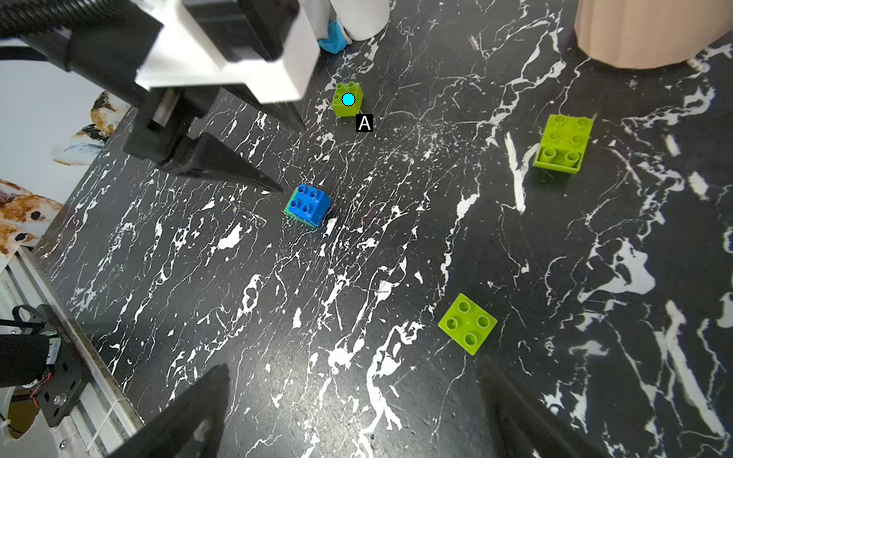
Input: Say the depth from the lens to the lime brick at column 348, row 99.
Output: 318 mm
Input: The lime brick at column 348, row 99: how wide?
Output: 38 mm
